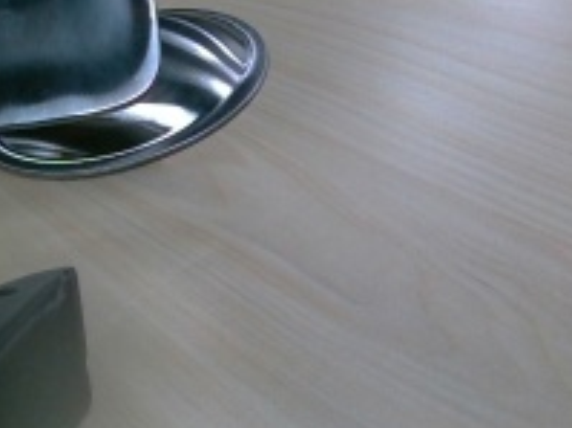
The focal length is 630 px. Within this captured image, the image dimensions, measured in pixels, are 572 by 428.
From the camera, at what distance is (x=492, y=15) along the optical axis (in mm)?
312

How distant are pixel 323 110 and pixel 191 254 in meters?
0.093

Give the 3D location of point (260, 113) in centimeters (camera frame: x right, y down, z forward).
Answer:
(-1.1, -4.4, 28.0)

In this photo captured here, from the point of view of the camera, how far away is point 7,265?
9.16 inches

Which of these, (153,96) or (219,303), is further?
(153,96)

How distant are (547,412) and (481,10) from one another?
22.6 centimetres

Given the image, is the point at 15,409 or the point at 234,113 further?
the point at 234,113

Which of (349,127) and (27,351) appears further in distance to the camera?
(349,127)

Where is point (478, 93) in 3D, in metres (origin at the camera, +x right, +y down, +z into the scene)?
(0.082, -0.051, 0.264)

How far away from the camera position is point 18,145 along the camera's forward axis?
283 millimetres

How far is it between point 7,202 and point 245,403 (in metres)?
0.147

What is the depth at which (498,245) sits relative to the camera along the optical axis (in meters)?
0.199

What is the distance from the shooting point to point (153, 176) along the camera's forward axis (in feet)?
0.846

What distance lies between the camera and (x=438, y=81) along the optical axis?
10.84 inches

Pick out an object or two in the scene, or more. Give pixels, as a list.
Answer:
- spoon bowl (4, 4)

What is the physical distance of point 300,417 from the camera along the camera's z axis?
0.166 metres

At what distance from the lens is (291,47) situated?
31.9 cm

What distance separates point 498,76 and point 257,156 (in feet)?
0.367
